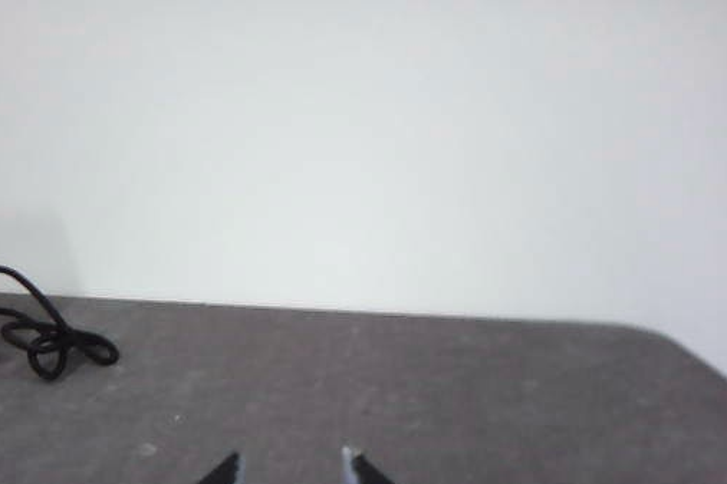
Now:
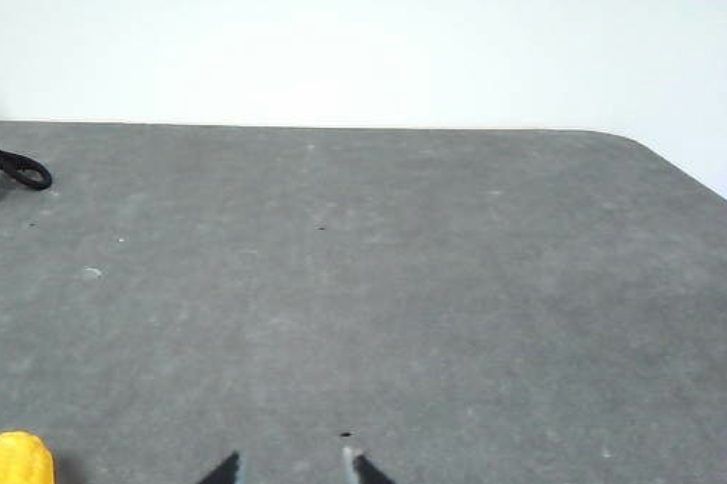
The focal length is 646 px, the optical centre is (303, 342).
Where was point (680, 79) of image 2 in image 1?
[706, 281]
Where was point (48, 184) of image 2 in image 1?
[114, 360]
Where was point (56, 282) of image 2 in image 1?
[115, 458]
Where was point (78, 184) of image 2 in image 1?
[141, 361]
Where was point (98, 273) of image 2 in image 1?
[154, 450]
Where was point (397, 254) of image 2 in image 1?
[436, 443]
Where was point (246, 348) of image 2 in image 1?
out of view
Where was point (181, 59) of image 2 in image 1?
[242, 251]
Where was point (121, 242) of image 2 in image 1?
[177, 419]
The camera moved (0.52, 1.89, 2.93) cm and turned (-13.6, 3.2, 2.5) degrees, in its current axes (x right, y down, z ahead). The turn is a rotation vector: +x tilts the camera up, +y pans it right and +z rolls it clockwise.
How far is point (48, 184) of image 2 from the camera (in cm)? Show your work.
In image 1: (114, 360)
Lens distortion: small
Corrected for the turn = (114, 360) rotated by (13.6, -3.2, -2.5) degrees = (67, 213)
Shift in y = 213 − 184 = 29 px
Pixels from centre = 213 − 342 = -129 px
Depth = (focal length × move down − pixels from centre × move ahead) / shift = (646 × 1.89 − (-129) × 2.93) / 29 = (1220.94 − (-377.97)) / 29 = 1598.91 / 29 = 55.1 cm
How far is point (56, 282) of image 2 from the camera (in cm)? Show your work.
In image 1: (115, 458)
Lens distortion: small
Corrected for the turn = (115, 458) rotated by (13.6, -3.2, -2.5) degrees = (80, 313)
Shift in y = 313 − 282 = 31 px
Pixels from centre = 313 − 342 = -29 px
Depth = (focal length × move down − pixels from centre × move ahead) / shift = (646 × 1.89 − (-29) × 2.93) / 31 = (1220.94 − (-84.97)) / 31 = 1305.91 / 31 = 42.1 cm
